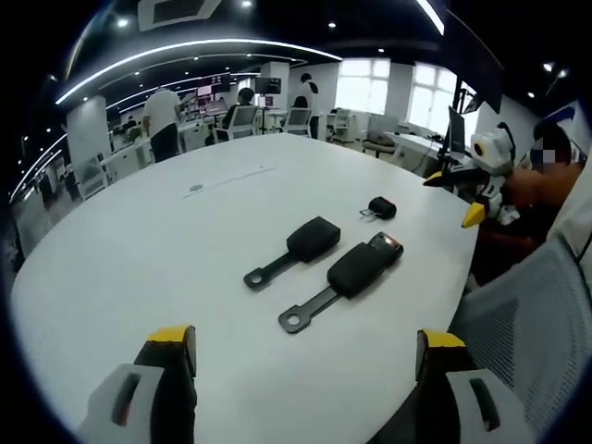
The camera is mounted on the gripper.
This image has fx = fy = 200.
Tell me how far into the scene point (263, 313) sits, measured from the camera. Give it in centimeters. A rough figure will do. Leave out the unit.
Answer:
20
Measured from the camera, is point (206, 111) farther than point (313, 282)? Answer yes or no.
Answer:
Yes.
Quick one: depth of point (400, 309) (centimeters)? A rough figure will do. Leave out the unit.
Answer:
21
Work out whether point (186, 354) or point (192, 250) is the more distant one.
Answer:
point (192, 250)
